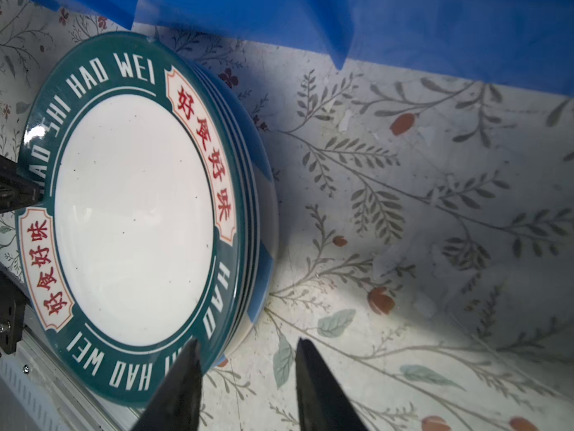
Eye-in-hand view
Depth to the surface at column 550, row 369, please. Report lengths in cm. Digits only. 12.7
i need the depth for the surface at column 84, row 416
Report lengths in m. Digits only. 0.247
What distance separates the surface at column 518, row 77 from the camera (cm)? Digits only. 11.2
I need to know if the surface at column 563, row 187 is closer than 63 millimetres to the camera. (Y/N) N
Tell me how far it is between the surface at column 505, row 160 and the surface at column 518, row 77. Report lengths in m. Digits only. 0.029
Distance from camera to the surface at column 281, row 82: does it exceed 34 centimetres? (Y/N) N
